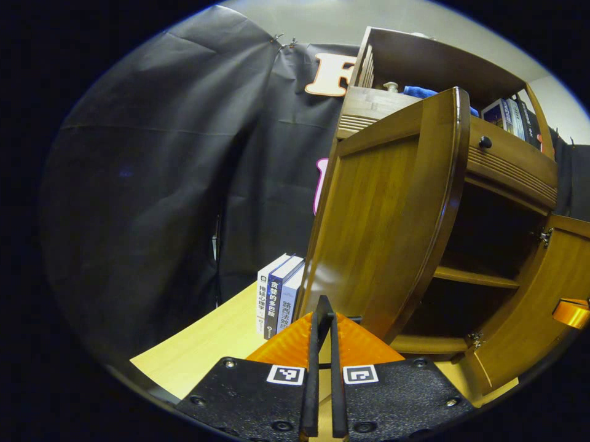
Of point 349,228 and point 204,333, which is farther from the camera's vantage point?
point 204,333

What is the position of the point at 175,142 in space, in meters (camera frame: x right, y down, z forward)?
(-0.349, -0.248, 0.440)

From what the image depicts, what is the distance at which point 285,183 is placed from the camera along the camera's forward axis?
2.128 feet

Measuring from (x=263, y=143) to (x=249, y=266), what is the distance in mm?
491

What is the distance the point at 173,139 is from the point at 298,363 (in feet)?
1.974

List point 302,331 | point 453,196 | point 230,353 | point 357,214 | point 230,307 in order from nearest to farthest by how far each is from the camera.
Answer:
point 453,196
point 302,331
point 357,214
point 230,353
point 230,307

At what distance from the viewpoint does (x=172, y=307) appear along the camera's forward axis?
0.506m

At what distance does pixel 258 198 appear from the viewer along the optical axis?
653 mm

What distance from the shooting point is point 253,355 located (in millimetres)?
72

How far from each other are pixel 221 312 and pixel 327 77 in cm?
91.7

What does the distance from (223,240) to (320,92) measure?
2.256 ft

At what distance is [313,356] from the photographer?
7.1 cm

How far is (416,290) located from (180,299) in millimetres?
697

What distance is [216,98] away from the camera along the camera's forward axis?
1.596ft

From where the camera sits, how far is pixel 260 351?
76 mm

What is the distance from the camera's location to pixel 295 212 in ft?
2.160

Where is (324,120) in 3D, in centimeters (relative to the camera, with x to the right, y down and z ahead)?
(8.9, -39.6, 59.1)

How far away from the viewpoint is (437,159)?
0.079 metres

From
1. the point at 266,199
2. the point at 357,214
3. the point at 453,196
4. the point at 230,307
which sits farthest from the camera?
the point at 266,199

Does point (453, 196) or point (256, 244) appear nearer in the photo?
point (453, 196)

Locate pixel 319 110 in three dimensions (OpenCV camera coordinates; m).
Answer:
(0.069, -0.442, 0.585)

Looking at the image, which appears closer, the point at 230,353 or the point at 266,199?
the point at 230,353

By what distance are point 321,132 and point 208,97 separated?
41.5 cm
